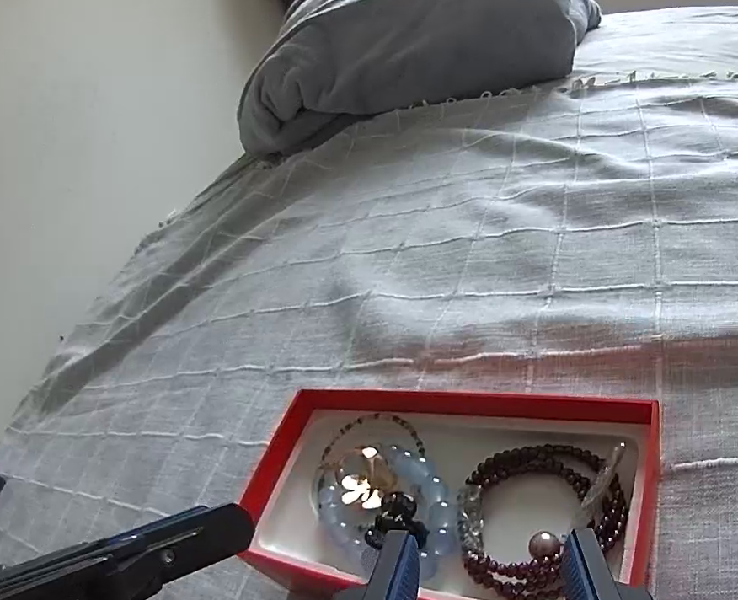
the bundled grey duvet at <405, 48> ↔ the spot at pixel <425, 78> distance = 6 centimeters
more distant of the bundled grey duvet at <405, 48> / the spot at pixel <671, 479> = the bundled grey duvet at <405, 48>
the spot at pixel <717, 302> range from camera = 25 centimeters
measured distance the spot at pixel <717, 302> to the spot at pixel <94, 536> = 49 centimeters
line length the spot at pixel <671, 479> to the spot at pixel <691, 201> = 23 centimeters
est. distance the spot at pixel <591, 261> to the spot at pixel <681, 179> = 11 centimeters
